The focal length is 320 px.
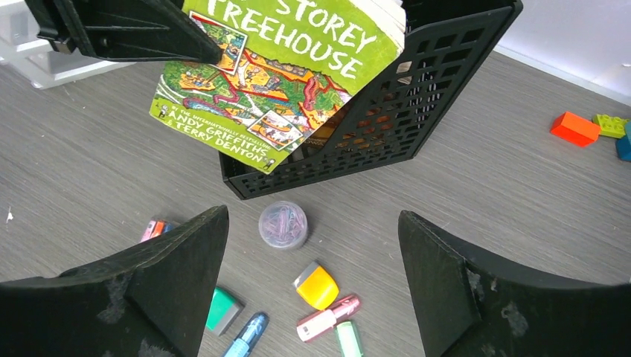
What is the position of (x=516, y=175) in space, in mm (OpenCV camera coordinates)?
(287, -6, 462)

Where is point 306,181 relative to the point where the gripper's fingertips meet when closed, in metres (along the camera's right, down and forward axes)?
(-0.011, -0.014, 0.301)

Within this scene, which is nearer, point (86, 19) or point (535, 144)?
point (86, 19)

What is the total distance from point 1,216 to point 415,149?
23.53 inches

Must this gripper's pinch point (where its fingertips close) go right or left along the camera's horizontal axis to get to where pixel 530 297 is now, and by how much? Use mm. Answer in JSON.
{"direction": "right", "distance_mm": 42}

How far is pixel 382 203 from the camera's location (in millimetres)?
454

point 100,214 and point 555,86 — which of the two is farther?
point 555,86

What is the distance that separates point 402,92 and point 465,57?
0.187 feet

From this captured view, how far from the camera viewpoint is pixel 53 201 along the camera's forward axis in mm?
465

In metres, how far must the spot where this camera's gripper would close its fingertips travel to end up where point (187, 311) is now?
0.07

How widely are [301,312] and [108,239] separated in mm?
287

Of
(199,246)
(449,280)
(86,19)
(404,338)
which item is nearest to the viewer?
(449,280)

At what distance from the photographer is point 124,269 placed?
7.7 cm

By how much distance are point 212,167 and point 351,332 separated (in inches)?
11.64

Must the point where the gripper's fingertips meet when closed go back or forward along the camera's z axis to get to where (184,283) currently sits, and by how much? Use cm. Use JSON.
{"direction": "back", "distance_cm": 4.7}

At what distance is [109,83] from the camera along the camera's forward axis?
0.53m

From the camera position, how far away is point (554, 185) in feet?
1.50

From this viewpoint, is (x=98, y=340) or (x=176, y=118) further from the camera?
(x=176, y=118)

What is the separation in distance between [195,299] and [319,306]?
1.011 feet

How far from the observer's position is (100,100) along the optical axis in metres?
0.52

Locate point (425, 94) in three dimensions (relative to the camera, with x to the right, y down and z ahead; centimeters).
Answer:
(10.3, -8.1, 30.5)

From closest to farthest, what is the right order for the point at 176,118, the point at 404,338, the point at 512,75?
the point at 176,118
the point at 404,338
the point at 512,75

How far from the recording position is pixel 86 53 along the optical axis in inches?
8.21

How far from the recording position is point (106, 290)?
6.5 centimetres

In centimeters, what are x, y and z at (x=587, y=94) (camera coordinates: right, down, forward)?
(42.4, -13.4, 50.0)

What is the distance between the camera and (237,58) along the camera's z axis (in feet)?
0.77

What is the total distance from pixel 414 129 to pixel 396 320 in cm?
24.1
